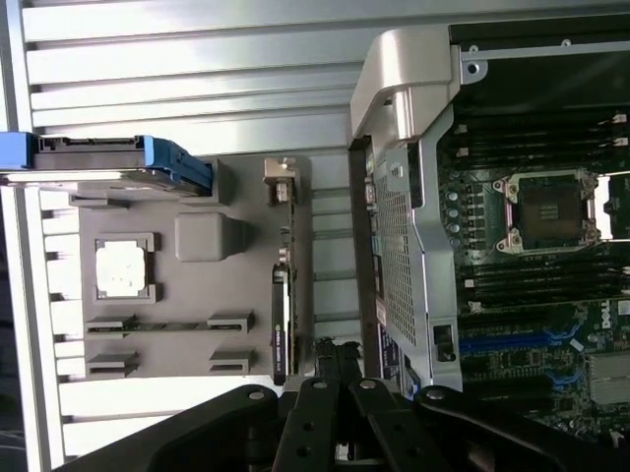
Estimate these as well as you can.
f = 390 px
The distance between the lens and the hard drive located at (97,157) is 21 cm.
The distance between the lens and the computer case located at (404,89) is 21 cm.
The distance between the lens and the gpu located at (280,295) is 29 cm.
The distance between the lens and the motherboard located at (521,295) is 35 cm.
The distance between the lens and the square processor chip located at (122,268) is 35 cm.
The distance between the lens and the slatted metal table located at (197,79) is 36 cm.
